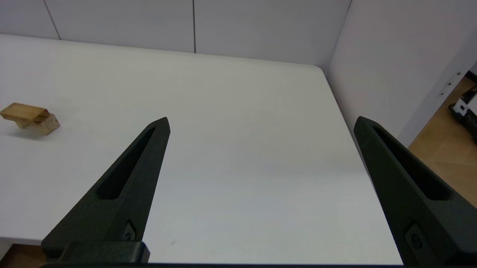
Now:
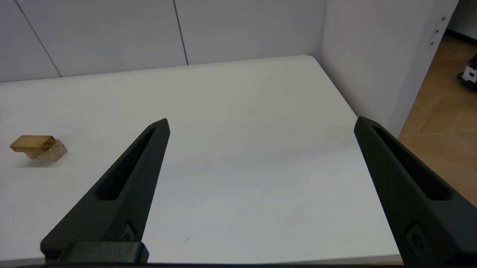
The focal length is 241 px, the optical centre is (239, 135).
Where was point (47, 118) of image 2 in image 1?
[41, 85]
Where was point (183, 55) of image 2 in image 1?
[192, 42]
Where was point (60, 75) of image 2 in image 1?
[59, 37]
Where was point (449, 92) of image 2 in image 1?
[438, 120]
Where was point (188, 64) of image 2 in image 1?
[194, 51]
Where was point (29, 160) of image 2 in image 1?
[19, 130]
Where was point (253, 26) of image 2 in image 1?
[268, 28]
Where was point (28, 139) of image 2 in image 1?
[21, 108]
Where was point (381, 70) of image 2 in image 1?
[386, 105]
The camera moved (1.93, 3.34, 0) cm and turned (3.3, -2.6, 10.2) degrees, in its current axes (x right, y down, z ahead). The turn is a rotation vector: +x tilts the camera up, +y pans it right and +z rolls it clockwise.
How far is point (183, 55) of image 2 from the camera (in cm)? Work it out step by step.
Same point in image 1: (192, 42)
Lens distortion: small
Without the rotation = (192, 42) rotated by (-3.3, 2.6, -10.2) degrees = (190, 67)
Disparity in y = 67 − 55 = 12 px
Pixels from centre = 67 − 135 = -68 px
Depth = (focal length × move down − pixels from centre × move ahead) ÷ disparity = (241 × 3.34 − (-68) × 0) ÷ 12 = (804.94 − 0) ÷ 12 = 804.94 ÷ 12 = 67.1 cm
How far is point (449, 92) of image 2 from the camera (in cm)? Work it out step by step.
Same point in image 1: (438, 120)
Lens distortion: small
Without the rotation = (438, 120) rotated by (-3.3, 2.6, -10.2) degrees = (451, 96)
Disparity in y = 96 − 92 = 4 px, too small to triangulate
Depth by eye ≈ 188.9 cm
